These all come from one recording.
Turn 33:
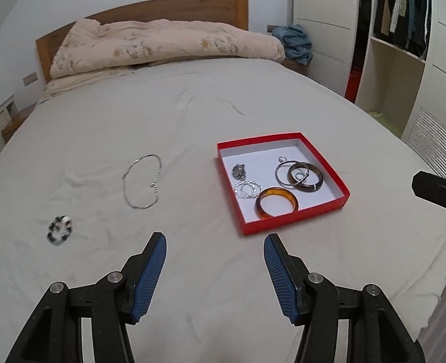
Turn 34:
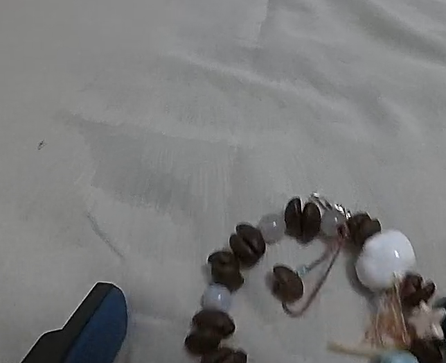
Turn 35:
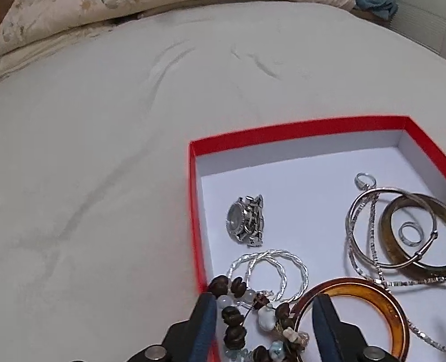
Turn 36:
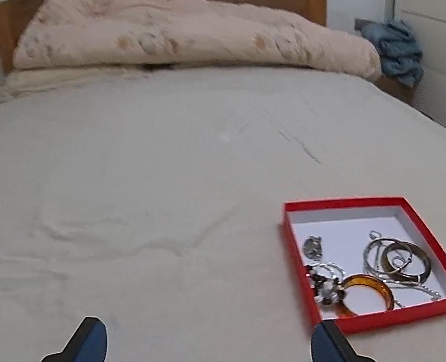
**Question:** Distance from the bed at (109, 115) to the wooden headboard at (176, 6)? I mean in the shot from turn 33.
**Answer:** ~127.6 cm

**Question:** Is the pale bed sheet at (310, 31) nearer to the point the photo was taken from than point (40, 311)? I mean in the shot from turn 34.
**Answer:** nope

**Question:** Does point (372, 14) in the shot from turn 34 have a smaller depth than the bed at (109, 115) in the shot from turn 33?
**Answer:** yep

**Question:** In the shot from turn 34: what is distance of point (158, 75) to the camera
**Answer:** ~17.3 cm

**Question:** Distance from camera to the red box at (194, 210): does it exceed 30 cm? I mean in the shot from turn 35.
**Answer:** nope

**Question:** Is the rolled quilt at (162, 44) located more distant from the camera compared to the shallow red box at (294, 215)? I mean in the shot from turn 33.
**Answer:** yep

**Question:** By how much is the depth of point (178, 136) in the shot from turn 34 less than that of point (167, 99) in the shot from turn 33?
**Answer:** 55.8 cm

